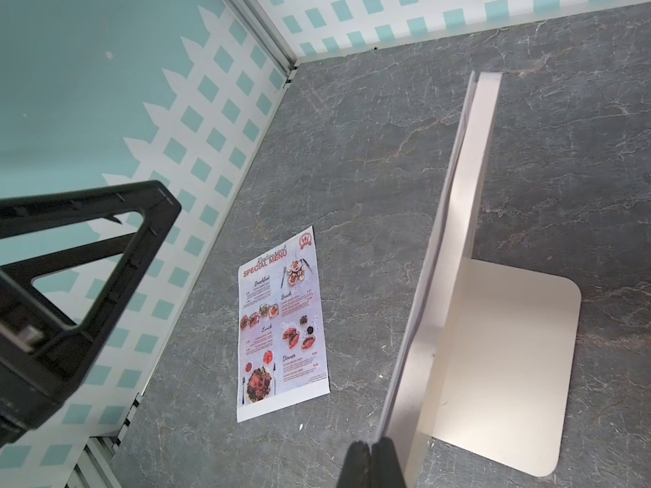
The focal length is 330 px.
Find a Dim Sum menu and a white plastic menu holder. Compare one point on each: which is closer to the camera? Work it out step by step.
Dim Sum menu: pixel (284, 369), depth ≈ 40.3 cm
White plastic menu holder: pixel (478, 392), depth ≈ 29.0 cm
Depths: 29.0 < 40.3
Answer: white plastic menu holder
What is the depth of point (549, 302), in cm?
28.9
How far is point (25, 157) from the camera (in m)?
0.426
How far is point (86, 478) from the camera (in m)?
0.514
